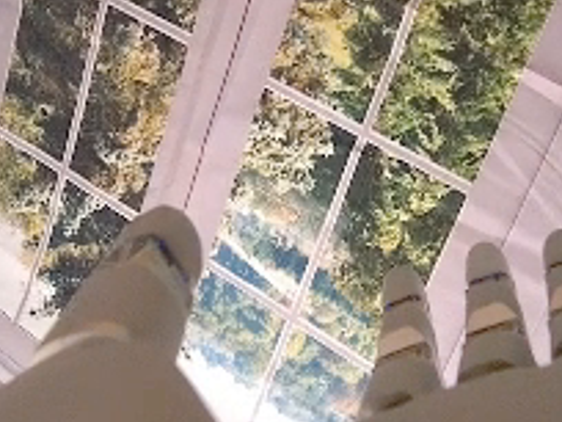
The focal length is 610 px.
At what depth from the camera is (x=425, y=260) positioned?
1.910ft

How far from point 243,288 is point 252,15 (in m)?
0.266

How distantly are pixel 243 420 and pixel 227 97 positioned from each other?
327 mm

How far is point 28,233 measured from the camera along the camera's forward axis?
0.825 meters

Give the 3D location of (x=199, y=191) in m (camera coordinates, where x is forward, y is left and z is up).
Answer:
(0.698, 0.084, 0.020)

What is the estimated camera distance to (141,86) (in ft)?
2.357

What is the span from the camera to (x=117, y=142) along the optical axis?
74.3 cm

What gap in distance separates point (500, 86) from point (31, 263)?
0.607m

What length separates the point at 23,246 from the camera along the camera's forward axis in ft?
2.727

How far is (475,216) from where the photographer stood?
55.6 cm

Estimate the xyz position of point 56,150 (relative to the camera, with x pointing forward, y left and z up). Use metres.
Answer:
(0.790, 0.263, 0.067)

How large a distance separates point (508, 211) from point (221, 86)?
1.055ft

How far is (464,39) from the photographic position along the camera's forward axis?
547mm

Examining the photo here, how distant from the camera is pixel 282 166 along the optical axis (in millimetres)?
646

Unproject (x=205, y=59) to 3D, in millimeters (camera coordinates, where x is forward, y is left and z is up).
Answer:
(675, 76, 149)

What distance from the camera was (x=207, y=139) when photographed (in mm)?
685

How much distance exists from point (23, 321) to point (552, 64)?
0.696m

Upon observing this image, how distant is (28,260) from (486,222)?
576mm
